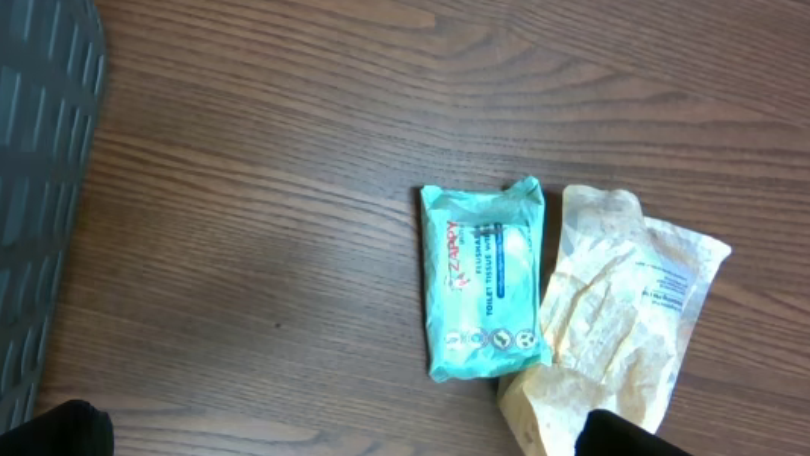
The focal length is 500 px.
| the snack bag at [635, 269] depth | 29.9 centimetres |
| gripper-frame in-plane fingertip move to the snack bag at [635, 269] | 18.1 centimetres to the right / 6.6 centimetres down |
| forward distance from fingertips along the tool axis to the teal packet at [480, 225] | 21.5 centimetres |
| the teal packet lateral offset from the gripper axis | 8.8 centimetres to the right |
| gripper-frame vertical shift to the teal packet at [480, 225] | 4.6 centimetres down |
